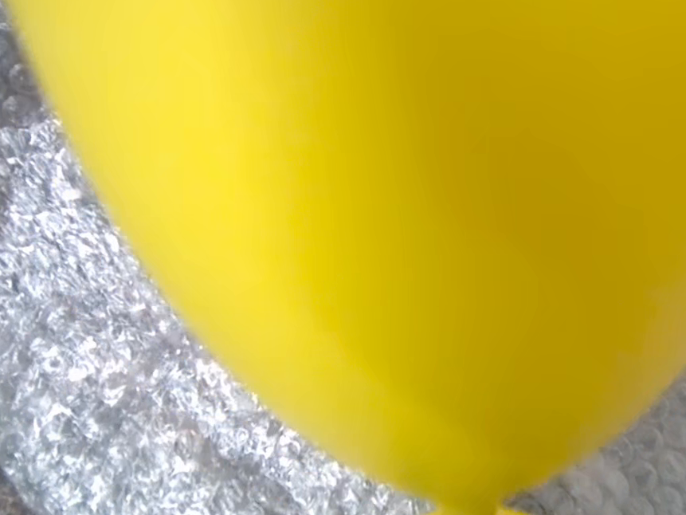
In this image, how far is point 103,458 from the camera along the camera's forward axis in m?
0.191

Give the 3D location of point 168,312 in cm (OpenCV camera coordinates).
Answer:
(-5.8, 1.8, 20.4)

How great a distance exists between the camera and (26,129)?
0.216 metres

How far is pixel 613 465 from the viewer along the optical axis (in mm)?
166

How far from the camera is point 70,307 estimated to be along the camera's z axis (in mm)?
207

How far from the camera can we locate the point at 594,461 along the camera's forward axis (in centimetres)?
16.7

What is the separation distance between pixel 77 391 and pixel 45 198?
0.064 metres

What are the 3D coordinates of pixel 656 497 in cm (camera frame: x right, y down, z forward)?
(10.5, 7.5, 16.0)

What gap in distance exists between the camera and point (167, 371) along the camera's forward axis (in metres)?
0.196

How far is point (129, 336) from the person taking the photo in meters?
0.202

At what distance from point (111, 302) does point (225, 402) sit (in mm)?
52

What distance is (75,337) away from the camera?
0.203 m

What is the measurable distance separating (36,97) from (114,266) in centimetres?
6.1

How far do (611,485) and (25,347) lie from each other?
200 millimetres

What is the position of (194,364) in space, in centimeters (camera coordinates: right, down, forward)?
(-4.7, 3.4, 19.6)

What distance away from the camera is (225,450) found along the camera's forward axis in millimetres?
187
